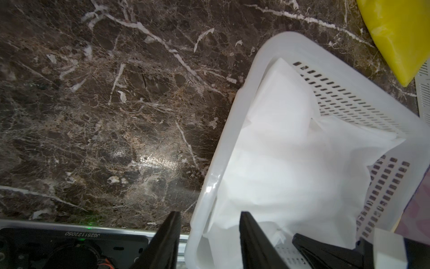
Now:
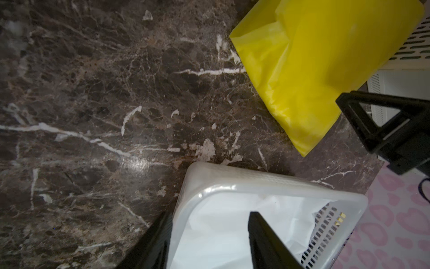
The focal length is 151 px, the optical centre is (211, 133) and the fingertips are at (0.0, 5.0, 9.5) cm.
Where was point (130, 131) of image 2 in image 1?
[201, 50]
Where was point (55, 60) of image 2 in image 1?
out of view
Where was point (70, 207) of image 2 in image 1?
[137, 112]
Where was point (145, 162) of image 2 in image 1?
[205, 85]
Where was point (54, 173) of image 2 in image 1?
[135, 72]
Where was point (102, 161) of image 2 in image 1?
[173, 73]
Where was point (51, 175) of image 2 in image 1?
[132, 74]
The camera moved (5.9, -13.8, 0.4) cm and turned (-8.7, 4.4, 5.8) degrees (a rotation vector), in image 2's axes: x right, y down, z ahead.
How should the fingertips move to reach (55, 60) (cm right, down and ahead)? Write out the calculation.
Same point in image 1: out of view, so can't triangulate
Depth ≈ 14.6 cm
Right of the camera ≈ -15.1 cm
Down from the camera ≈ -6.7 cm
Offset = (right, down, depth) - fingertips = (-15.1, -6.7, 14.6) - (0.0, 5.0, 9.5) = (-15.1, -11.7, 5.1) cm
Between the fingers? no
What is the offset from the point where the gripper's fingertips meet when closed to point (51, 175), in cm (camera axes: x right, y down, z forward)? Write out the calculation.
Same point in image 1: (132, 74)
Lens distortion: small
Without the rotation = (132, 74) rotated by (8.7, -4.4, -5.8) degrees = (102, 52)
Shift in y = 52 - 175 = -123 px
Pixels from centre = 52 - 133 = -81 px
Depth = (focal length × move down - pixels from centre × move ahead) / shift = (151 × (-13.8) - (-81) × 0.4) / (-123) = (-2083.8 - (-32.4)) / (-123) = -2051.4 / (-123) = 16.7 cm
Right of the camera ≈ -17.7 cm
Down from the camera ≈ 4.3 cm
Offset = (right, down, depth) - fingertips = (-17.7, 4.3, 16.7) - (0.0, 5.0, 9.5) = (-17.7, -0.7, 7.2) cm
Between the fingers? no
